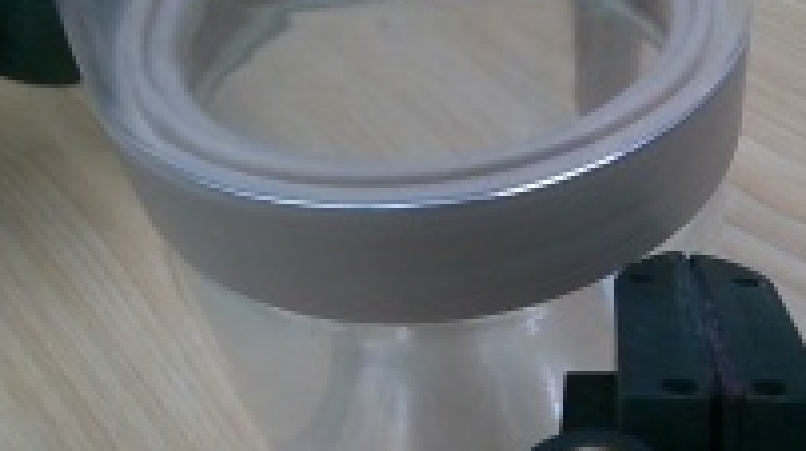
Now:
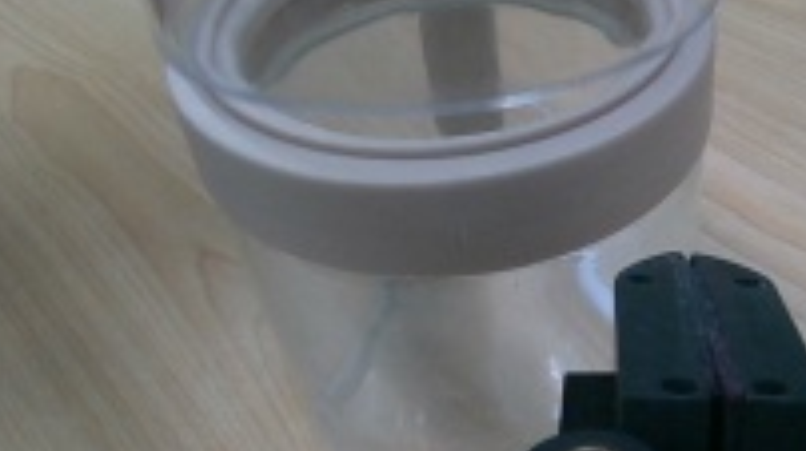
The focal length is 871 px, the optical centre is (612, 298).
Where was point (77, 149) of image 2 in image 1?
[30, 127]
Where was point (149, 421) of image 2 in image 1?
[113, 424]
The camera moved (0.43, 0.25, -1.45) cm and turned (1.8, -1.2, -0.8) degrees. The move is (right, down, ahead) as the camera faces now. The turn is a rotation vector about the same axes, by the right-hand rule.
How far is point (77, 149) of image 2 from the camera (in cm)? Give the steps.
Match in image 1: (30, 127)
Lens distortion: small
With the camera's turn undone = (30, 127) rotated by (-1.8, 1.2, 0.8) degrees = (61, 150)
Shift in x = 61 - 77 = -16 px
Pixels from centre = 61 - 612 = -551 px
Depth = (focal length · move right - pixels from centre · move ahead) / shift = (871 · 0.43 - (-551) · (-1.45)) / (-16) = (374.53 - 798.95) / (-16) = -424.42 / (-16) = 26.5 cm
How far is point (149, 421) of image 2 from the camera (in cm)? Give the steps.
Match in image 1: (113, 424)
Lens distortion: small
With the camera's turn undone = (113, 424) rotated by (-1.8, 1.2, 0.8) degrees = (133, 444)
Shift in y = 444 - 421 = 23 px
Pixels from centre = 444 - 298 = 146 px
Depth = (focal length · move down - pixels from centre · move ahead) / shift = (871 · 0.25 - 146 · (-1.45)) / 23 = (217.75 - (-211.7)) / 23 = 429.45 / 23 = 18.7 cm
